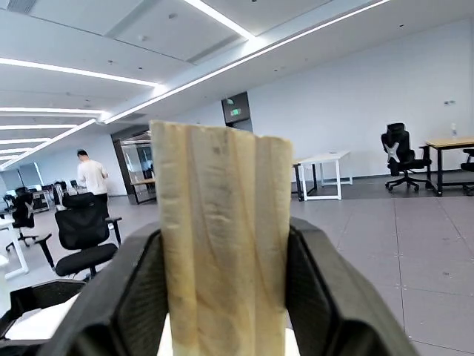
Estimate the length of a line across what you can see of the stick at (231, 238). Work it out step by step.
Actual span ≈ 4.1 cm
Edges: (164, 238), (286, 238)
Span in the image = 286 − 164 = 122 px
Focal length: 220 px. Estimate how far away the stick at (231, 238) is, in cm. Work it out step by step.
Distance from the camera = focal length × actual span / span in the image = 220 × 4.1 / 122 = 7.4 cm
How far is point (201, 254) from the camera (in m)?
0.07
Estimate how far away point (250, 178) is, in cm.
6.9
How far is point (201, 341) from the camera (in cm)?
7.8
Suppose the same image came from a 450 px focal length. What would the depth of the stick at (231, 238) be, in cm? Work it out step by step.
Distance from the camera = focal length × actual span / span in the image = 450 × 4.1 / 122 = 15.1 cm
